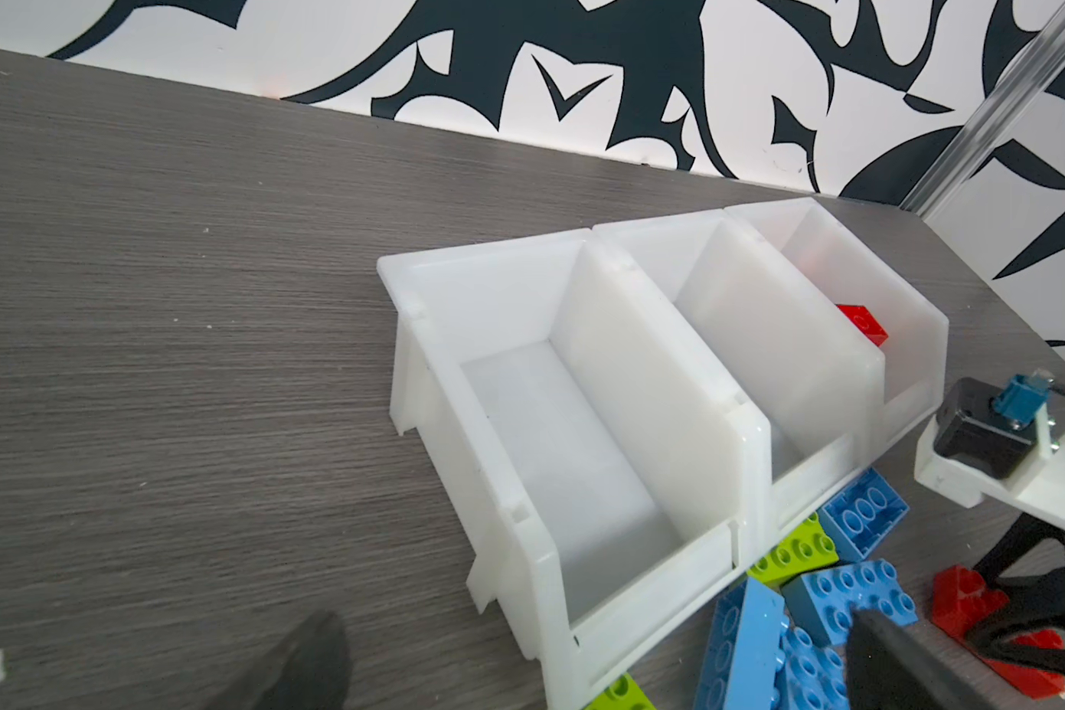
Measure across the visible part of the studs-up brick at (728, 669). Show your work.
Actual size ≈ 3.2 cm
Edge pixels: (703, 664), (775, 680)
Apparent size = √((775 − 703)² + (680 − 664)²) = 74 px
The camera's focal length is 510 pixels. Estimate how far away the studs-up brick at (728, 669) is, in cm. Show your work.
Distance from the camera = focal length × actual size / apparent size = 510 × 3.2 / 74 = 22.1 cm
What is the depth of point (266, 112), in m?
0.395
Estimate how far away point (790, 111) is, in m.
0.624
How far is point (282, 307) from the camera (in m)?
0.288
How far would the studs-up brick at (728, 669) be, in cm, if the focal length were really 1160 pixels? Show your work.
Distance from the camera = focal length × actual size / apparent size = 1160 × 3.2 / 74 = 50.2 cm
